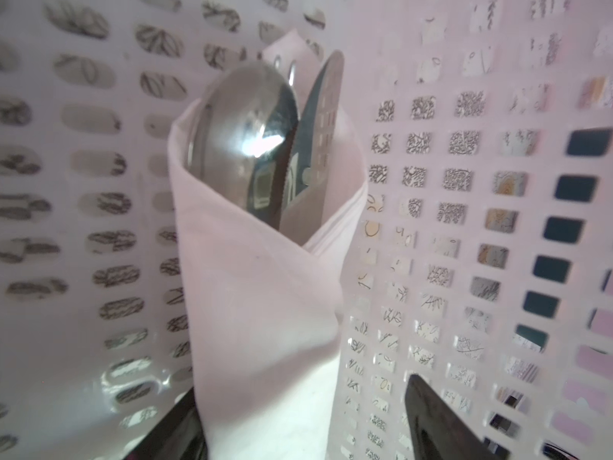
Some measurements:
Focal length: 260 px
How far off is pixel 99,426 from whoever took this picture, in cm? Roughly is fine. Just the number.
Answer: 8
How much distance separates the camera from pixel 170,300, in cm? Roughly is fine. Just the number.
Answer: 9
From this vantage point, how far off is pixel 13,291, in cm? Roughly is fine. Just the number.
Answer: 7
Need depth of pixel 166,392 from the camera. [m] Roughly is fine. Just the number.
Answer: 0.09
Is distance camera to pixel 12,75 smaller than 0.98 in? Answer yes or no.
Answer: no
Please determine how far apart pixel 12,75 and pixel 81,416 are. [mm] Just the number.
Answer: 88
